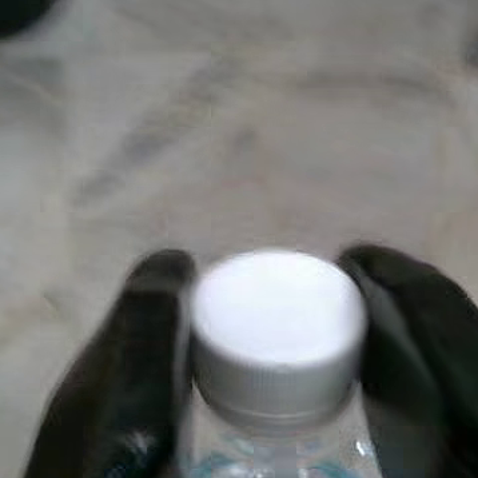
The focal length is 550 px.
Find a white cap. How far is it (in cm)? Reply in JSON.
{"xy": [279, 309], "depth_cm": 8.0}
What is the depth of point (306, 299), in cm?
8.2
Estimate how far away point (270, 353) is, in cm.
7.4
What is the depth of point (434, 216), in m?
0.826
